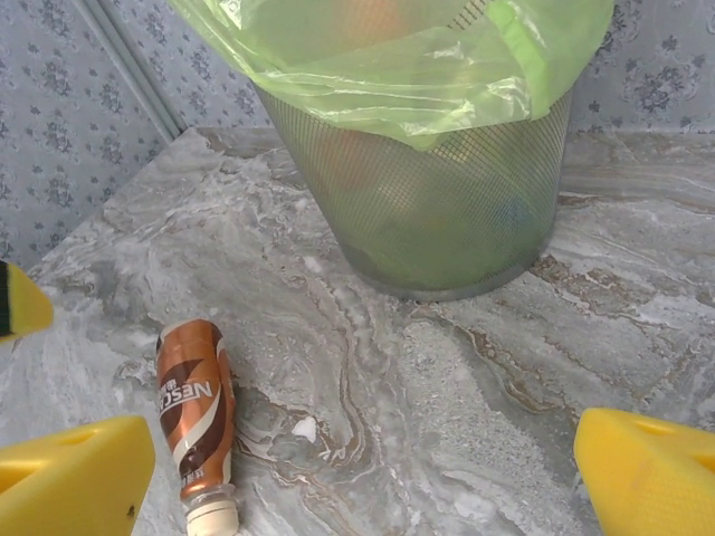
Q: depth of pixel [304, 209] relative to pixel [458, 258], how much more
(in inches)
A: Behind pixel [458, 258], at a greater camera distance, sits pixel [304, 209], by 7.5 inches.
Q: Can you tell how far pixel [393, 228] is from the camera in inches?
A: Seen from the camera, pixel [393, 228] lies at a depth of 12.7 inches.
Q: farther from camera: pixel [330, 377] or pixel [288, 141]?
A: Of pixel [330, 377] and pixel [288, 141], the one farther from the camera is pixel [330, 377].
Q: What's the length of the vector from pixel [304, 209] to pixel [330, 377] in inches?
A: Measured in 3D, the distance from pixel [304, 209] to pixel [330, 377] is 9.4 inches.
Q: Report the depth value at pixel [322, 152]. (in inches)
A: Looking through the camera, pixel [322, 152] is about 11.3 inches away.
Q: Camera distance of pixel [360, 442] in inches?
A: The depth of pixel [360, 442] is 12.5 inches.
